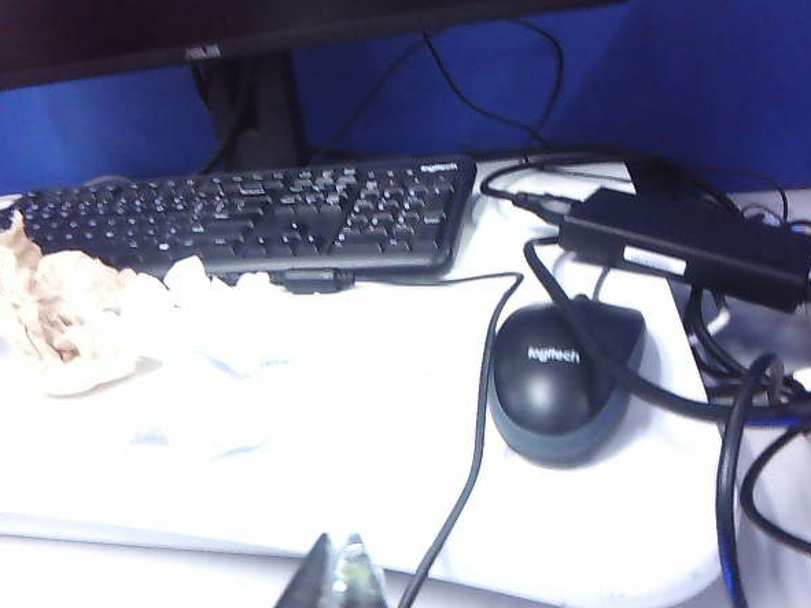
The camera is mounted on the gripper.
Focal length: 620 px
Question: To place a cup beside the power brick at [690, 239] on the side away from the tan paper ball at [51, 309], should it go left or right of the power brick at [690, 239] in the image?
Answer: right

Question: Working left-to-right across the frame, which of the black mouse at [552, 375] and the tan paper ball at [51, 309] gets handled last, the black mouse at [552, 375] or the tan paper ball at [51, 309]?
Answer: the black mouse

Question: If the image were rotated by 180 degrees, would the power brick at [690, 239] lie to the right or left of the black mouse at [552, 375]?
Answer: left

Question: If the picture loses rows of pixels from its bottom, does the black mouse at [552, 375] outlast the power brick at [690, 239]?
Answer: no

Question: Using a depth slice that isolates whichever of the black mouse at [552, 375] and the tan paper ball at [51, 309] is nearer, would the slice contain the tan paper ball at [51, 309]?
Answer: no

